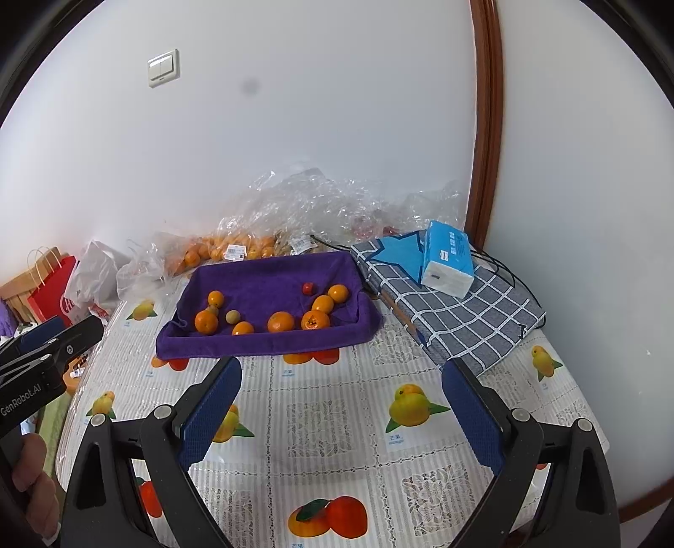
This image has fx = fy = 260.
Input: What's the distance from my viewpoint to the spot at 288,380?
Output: 0.334 meters.
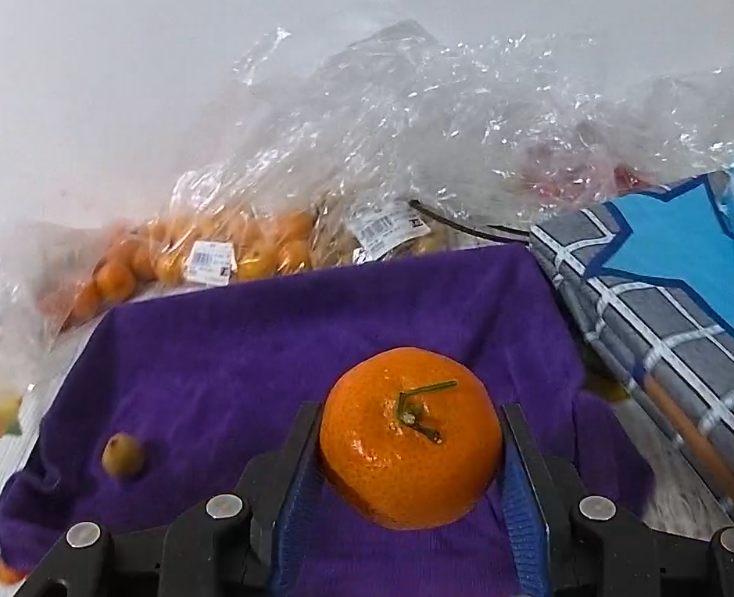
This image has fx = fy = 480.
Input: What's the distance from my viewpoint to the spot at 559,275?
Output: 0.273 meters.
